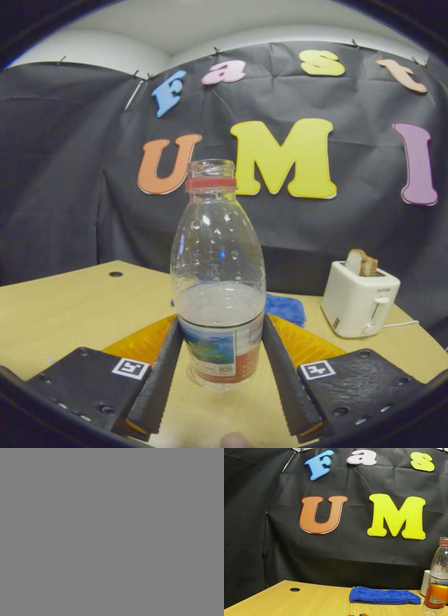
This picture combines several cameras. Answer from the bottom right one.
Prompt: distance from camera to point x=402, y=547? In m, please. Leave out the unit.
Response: 0.66

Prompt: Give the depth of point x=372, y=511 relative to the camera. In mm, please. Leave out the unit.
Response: 762

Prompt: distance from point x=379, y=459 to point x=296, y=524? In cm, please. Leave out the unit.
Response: 78

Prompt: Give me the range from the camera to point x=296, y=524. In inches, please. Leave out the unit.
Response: 34

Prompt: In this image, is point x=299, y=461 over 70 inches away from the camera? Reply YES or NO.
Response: NO.

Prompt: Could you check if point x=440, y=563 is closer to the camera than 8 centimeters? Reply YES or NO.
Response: NO.

